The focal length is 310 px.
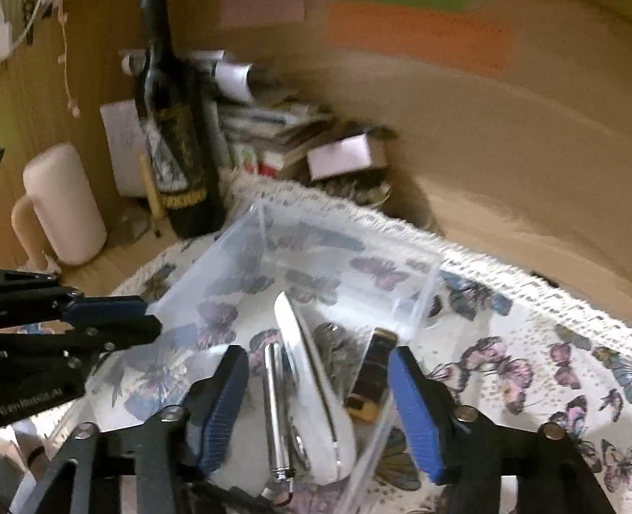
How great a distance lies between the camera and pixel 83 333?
11.8cm

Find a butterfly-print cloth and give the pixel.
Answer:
[577,373]

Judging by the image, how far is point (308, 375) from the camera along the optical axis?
0.618 feet

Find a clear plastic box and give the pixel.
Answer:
(245, 236)

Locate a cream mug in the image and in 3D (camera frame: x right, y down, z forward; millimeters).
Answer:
(63, 206), at (-300, -66, 278)

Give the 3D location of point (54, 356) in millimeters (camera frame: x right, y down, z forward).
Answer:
(-112, 40, 93)

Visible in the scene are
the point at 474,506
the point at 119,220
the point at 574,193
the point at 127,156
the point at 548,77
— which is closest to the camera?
the point at 474,506

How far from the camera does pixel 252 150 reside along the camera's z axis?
1.062 ft

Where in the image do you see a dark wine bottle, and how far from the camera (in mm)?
[177,135], 274 mm

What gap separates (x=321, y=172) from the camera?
0.337m

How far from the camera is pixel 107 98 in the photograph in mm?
315

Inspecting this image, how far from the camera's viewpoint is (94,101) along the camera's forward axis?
0.300 m

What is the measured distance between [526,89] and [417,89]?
0.122 metres

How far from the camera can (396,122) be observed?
1.102ft

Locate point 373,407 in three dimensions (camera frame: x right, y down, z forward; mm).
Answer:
(40, 104, 196)

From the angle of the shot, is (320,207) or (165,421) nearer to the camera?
(165,421)

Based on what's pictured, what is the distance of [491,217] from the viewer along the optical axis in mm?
334

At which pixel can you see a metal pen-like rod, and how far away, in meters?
[272, 413], 0.187 meters

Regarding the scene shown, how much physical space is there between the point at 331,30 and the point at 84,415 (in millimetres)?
462

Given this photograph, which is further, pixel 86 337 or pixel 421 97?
pixel 421 97

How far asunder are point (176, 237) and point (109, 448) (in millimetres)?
337

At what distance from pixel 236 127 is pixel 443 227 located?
10.90 inches
